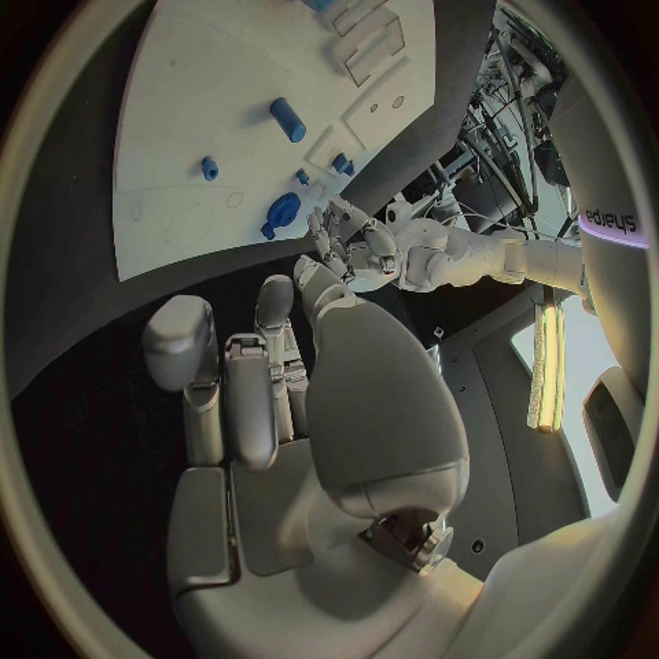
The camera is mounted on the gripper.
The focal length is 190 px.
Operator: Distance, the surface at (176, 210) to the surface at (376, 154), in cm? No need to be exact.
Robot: 36 cm.
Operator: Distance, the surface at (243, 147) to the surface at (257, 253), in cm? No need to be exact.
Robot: 24 cm.
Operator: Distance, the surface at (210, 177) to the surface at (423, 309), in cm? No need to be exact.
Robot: 348 cm.
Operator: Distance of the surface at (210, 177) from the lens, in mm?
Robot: 120 mm.
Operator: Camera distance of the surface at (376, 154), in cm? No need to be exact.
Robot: 31 cm.
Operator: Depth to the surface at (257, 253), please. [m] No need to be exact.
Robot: 0.37 m.
